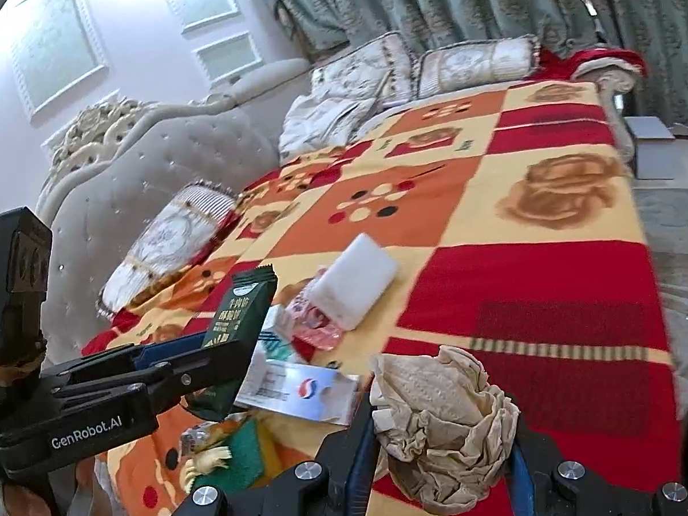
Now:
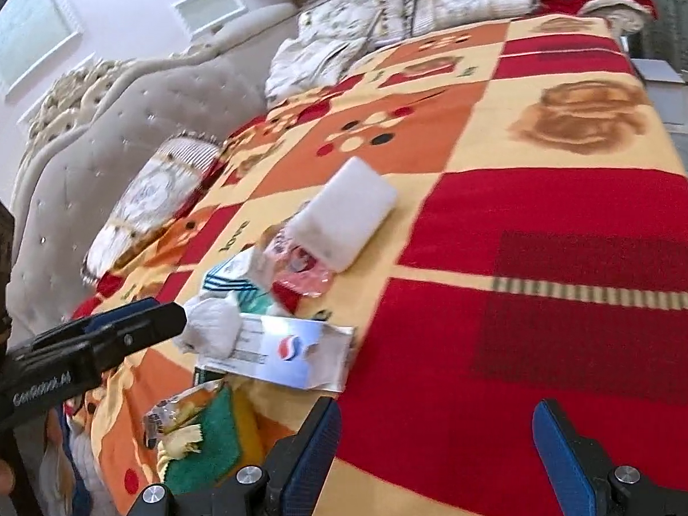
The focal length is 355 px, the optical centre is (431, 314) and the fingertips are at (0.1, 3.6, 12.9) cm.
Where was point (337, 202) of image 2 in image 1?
[348, 274]
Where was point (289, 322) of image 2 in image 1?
[308, 369]
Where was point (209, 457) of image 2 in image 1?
[235, 473]
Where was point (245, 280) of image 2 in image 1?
[271, 332]
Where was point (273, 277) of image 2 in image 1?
[293, 331]
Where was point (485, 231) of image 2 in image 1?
[468, 300]
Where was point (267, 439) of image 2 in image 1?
[285, 461]
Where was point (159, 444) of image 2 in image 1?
[187, 462]
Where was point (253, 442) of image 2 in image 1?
[274, 462]
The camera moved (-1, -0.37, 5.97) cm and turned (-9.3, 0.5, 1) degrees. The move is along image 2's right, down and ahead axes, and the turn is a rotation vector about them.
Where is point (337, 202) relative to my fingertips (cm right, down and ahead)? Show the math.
In image 1: (348, 274)
Lens distortion: too large to triangulate
Depth by eye ~ 26.4 cm
Right of the camera ~ -7.5 cm
Down from the camera ~ -8.9 cm
Offset = (right, down, depth) - fingertips = (-7.5, -8.9, 26.4) - (0.1, 3.6, 12.9) = (-7.6, -12.5, 13.5) cm
Between the fingers? no
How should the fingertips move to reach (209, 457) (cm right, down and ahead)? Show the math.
In image 1: (235, 473)
Lens distortion: too large to triangulate
Depth by eye ~ 18.7 cm
Right of the camera ~ -14.7 cm
Down from the camera ~ 9.5 cm
Offset = (right, down, depth) - fingertips = (-14.7, 9.5, 18.7) - (0.1, 3.6, 12.9) = (-14.8, 5.9, 5.8) cm
Between the fingers? no
